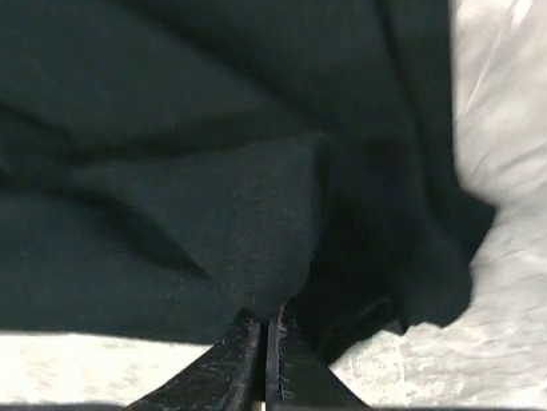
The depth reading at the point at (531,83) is 0.200 m.
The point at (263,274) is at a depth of 0.169 m.
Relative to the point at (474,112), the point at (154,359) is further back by 0.059 m.
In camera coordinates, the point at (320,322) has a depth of 0.219 m.
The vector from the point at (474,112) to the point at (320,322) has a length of 0.105 m.
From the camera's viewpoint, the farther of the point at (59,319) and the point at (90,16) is the point at (59,319).
